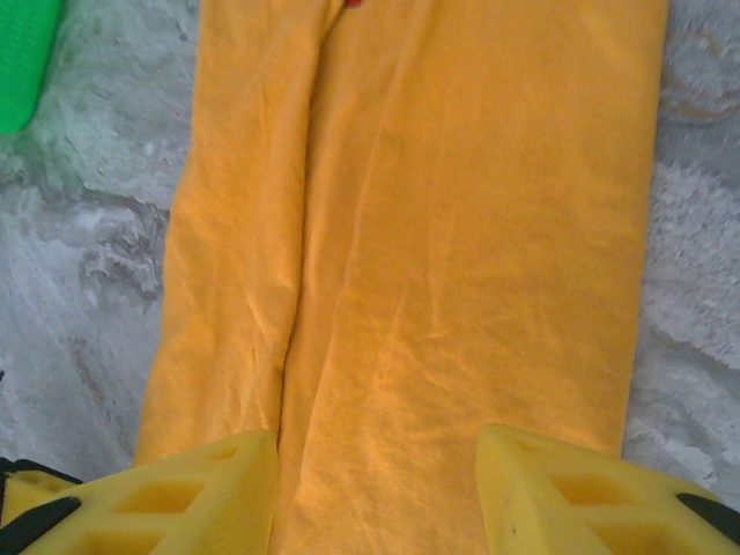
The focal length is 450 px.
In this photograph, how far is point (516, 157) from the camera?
0.167 m

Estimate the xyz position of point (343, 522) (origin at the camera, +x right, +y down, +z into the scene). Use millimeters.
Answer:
(-11, 100, 185)

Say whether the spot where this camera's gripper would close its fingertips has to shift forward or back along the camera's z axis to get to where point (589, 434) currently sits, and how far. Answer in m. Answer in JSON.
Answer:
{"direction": "forward", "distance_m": 0.050}

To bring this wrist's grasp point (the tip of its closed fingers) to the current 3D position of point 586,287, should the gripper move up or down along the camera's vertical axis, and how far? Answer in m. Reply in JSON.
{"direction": "up", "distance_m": 0.032}

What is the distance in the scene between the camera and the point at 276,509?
201 mm

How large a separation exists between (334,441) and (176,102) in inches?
9.90

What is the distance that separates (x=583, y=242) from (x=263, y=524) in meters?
0.128

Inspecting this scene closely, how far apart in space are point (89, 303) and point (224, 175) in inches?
6.72

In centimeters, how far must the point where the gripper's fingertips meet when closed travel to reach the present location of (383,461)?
9.5

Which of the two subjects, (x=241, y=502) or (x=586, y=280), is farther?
(x=586, y=280)

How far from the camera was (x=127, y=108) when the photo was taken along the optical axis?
1.114ft

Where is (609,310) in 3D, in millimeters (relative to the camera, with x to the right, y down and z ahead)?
(77, 11, 146)

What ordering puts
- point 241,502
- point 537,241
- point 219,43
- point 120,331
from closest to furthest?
point 241,502 < point 537,241 < point 219,43 < point 120,331

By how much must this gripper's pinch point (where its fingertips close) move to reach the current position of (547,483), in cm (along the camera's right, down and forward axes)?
(2.5, -0.5, -2.6)

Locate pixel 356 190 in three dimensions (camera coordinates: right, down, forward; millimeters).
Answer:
(-7, -39, 202)

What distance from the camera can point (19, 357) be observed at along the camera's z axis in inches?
14.72

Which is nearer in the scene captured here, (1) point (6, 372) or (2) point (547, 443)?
(2) point (547, 443)

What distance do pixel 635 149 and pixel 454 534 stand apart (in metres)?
0.147

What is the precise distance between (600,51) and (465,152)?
57 millimetres

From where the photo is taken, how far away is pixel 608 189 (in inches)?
5.91

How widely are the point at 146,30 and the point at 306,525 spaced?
1.191 ft

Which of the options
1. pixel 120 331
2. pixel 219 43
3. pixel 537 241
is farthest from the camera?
pixel 120 331

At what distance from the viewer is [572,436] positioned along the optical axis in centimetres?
14.6

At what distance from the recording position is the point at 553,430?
15.0cm

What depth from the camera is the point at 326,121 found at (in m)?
0.220

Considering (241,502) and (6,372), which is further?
(6,372)

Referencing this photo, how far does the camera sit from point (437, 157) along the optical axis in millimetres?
180
